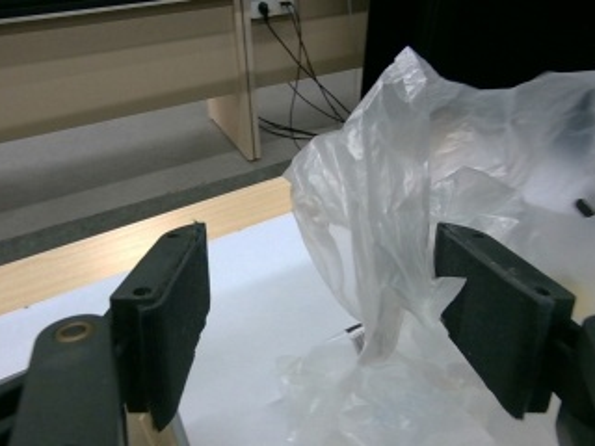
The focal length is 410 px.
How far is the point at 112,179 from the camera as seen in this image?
1.757m

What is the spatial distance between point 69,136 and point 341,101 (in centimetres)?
141.4

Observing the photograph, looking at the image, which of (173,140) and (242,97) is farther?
(173,140)

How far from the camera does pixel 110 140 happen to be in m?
2.048

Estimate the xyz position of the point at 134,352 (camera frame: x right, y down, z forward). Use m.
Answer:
(-0.029, 0.023, 0.070)

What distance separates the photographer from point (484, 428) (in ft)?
0.822

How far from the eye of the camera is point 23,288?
376 millimetres

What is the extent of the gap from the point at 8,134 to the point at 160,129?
0.878 m

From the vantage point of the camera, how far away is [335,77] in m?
1.764

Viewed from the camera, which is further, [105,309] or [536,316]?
[105,309]

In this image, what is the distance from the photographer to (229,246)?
39.5 cm

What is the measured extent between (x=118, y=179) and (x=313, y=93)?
37.32 inches

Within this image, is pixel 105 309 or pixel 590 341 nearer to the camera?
pixel 590 341

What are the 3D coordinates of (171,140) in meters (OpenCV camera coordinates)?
(-0.643, -0.423, 2.046)

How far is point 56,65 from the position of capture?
1.265 metres

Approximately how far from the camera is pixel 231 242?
0.399 meters

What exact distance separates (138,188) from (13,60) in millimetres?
636
